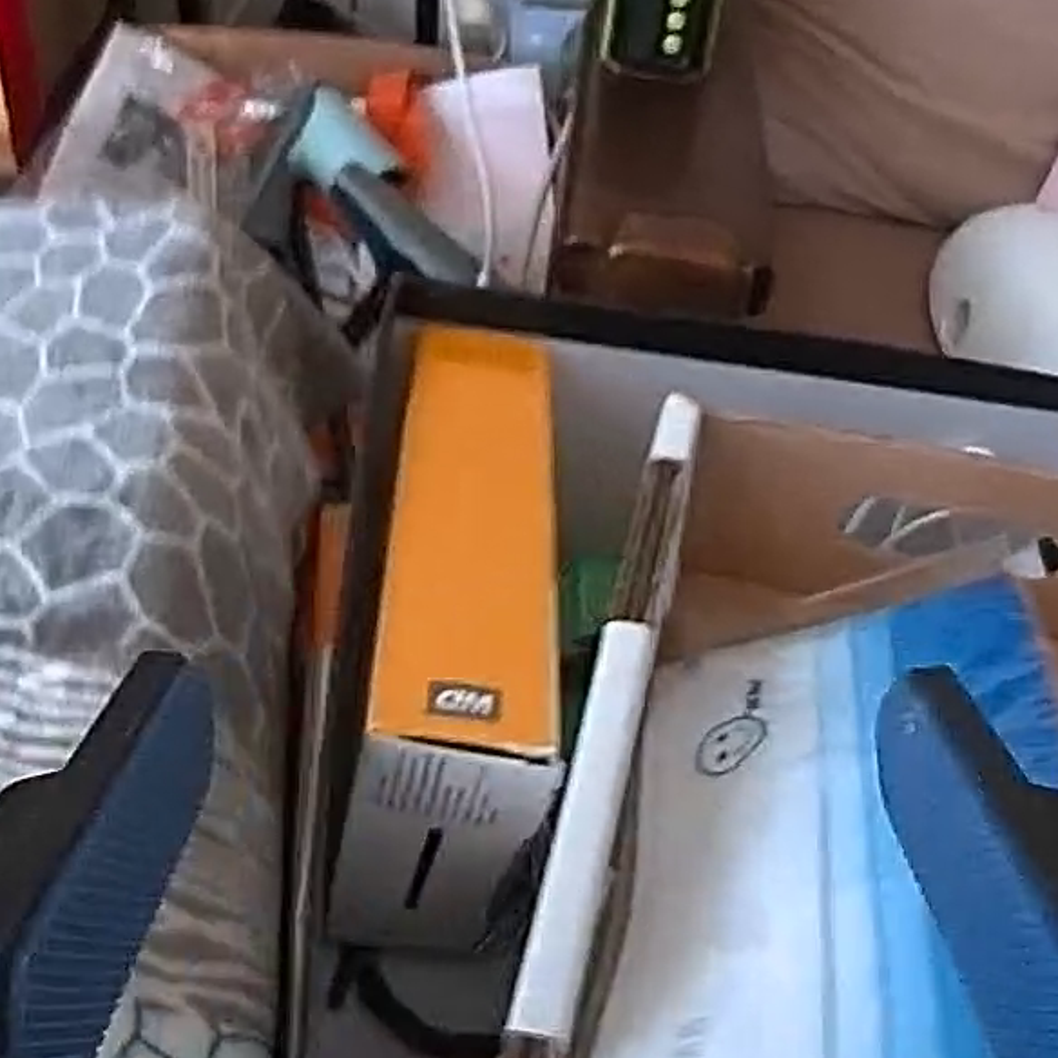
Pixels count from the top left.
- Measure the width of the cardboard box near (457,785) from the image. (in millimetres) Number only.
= 39
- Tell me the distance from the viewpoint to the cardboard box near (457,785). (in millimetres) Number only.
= 213
